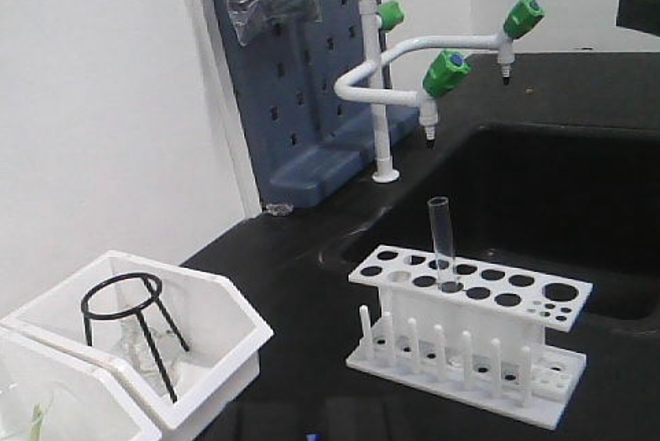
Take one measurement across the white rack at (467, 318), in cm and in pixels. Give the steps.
Physical span: about 13.8 cm
Edge pixels: (450, 398), (480, 261)
Apparent span = sqrt((480 - 450)^2 + (398 - 261)^2) = 140 px
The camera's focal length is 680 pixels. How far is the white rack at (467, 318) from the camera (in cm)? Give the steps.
Distance = focal length * physical span / apparent span = 680 * 13.8 / 140 = 67.0 cm
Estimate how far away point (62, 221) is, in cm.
83.0
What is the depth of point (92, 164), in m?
0.847
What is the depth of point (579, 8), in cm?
146.5
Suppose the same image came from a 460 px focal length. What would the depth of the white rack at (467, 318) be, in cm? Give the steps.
Distance = focal length * physical span / apparent span = 460 * 13.8 / 140 = 45.3 cm
